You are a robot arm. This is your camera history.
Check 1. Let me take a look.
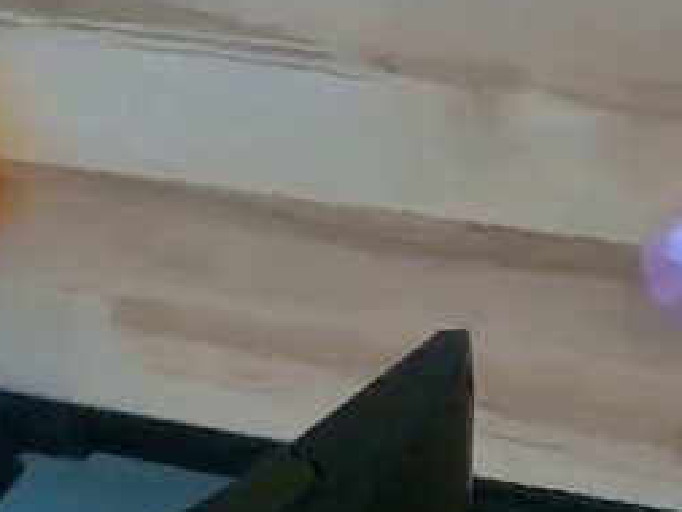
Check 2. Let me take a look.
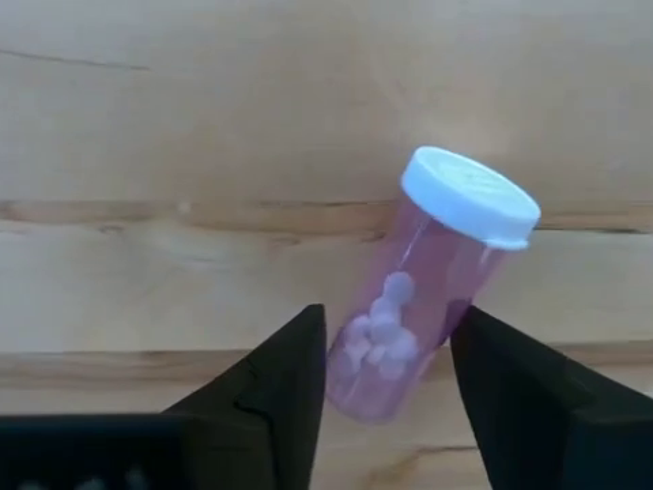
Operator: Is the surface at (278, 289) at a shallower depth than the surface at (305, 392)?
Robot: nope
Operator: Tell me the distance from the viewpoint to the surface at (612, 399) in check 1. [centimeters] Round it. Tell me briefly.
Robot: The camera is 24 cm from the surface at (612, 399) in check 1.
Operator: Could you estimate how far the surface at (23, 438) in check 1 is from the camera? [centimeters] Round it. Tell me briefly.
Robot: Close to 34 cm.
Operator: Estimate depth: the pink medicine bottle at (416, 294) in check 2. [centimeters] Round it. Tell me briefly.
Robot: 10 cm.
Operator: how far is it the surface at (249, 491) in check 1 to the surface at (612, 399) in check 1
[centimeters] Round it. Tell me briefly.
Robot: 20 cm or so.
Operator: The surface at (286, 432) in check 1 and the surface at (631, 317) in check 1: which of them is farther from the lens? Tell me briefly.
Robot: The surface at (286, 432) in check 1 is the more distant one.
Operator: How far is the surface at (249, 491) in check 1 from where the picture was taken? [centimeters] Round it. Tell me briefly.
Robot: 7 cm from the camera.
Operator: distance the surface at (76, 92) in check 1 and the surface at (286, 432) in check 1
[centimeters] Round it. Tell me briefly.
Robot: The distance is about 12 cm.
